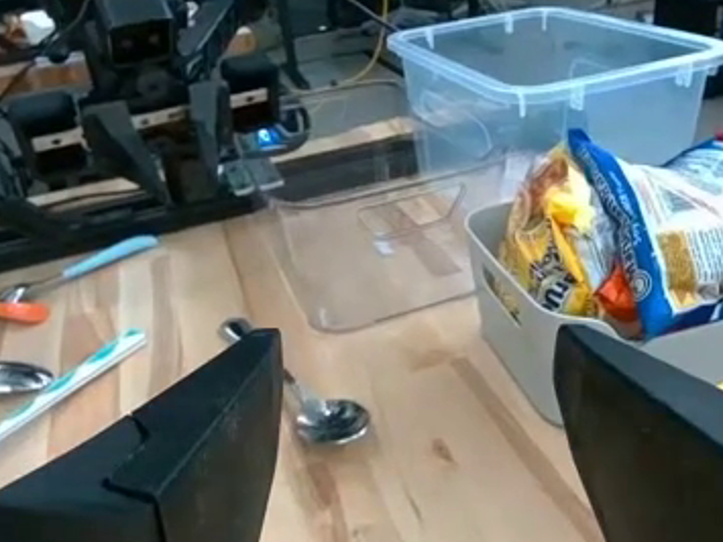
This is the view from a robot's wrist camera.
<question>How far does the camera sit from pixel column 428, row 255?</question>
<answer>21.6 inches</answer>
<question>How much farther from the viewer is pixel column 693, row 19 than pixel column 212, row 329?</question>
<answer>102.3 inches</answer>
<question>So how far away from us is pixel column 271, row 84 in this picture?</question>
<answer>19.6 inches</answer>
<question>Let me know the depth of pixel column 141, row 151.</question>
<answer>17.2 inches</answer>
<question>distance camera pixel column 7, row 343</question>
<answer>20.0 inches</answer>
<question>What's the distance to pixel column 481, row 212 from the camera position?</question>
<answer>16.9 inches</answer>
